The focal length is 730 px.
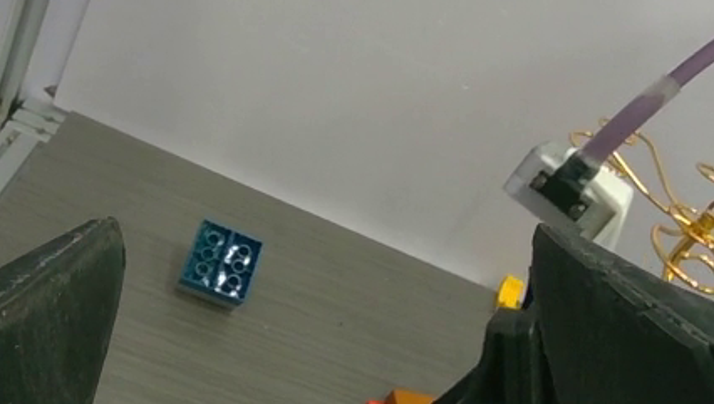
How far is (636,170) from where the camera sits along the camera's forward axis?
36.73 inches

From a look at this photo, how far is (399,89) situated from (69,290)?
0.764 metres

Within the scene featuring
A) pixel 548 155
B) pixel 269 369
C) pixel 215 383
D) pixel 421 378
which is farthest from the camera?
pixel 421 378

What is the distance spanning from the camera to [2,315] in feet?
0.315

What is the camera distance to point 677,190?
952mm

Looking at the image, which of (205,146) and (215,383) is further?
(205,146)

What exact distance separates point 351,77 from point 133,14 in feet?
0.852

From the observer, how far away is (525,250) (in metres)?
0.996

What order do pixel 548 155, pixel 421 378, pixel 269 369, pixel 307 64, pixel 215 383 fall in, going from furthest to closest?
1. pixel 307 64
2. pixel 421 378
3. pixel 269 369
4. pixel 215 383
5. pixel 548 155

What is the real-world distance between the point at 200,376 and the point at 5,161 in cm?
31.3

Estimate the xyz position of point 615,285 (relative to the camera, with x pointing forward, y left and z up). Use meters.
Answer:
(0.108, -0.038, -0.012)

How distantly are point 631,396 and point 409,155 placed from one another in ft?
2.664

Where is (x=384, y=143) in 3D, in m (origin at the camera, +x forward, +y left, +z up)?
(0.901, -0.034, 0.074)

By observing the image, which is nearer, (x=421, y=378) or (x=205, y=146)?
(x=421, y=378)

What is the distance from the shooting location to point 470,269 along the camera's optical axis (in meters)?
1.007

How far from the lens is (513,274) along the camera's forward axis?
1.019 meters

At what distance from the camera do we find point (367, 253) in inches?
36.20

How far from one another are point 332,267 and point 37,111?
0.395 m

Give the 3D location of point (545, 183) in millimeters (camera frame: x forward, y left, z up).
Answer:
(287, -74, 8)

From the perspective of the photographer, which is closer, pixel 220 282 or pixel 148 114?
pixel 220 282

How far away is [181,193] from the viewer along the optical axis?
0.826 metres

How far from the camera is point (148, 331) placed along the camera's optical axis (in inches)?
25.66

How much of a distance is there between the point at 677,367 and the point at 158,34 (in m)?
0.800
